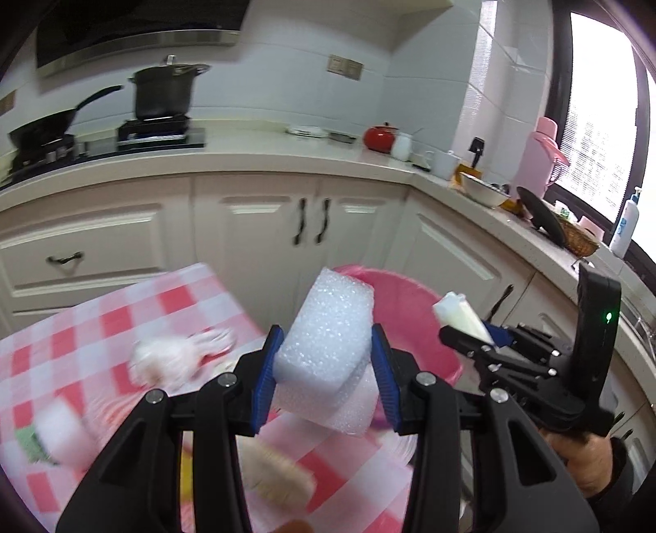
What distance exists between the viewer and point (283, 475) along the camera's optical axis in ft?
0.594

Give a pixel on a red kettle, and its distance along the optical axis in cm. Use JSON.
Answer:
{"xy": [379, 137], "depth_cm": 90.7}

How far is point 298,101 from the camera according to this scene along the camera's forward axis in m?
0.924

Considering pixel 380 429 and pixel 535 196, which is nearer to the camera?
pixel 380 429

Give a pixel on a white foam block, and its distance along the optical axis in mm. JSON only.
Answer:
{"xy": [328, 345], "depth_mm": 115}

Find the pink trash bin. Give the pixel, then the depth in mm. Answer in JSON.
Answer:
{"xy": [414, 312], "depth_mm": 434}

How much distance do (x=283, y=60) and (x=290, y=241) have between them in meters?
0.811

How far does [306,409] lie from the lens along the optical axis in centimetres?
12.8

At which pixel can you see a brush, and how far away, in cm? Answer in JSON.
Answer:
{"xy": [279, 472], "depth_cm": 18.4}

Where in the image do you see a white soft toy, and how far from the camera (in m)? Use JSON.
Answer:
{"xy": [172, 361], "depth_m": 0.224}

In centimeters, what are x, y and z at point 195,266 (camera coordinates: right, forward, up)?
(-25.4, 44.4, 0.6)

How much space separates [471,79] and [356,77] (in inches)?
21.53

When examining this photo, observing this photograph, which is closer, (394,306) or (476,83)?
(394,306)

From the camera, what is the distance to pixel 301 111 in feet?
3.147

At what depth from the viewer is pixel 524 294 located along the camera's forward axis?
1.421ft

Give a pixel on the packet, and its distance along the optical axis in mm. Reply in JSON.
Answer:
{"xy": [459, 316], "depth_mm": 196}

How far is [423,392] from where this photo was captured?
0.072 metres

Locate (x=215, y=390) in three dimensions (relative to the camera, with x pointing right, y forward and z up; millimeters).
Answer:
(-37, 70, -40)

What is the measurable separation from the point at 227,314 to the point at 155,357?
0.165 m

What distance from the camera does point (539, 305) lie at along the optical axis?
39.8 centimetres

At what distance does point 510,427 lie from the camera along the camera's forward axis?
52 millimetres

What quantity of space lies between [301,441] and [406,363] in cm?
22.0
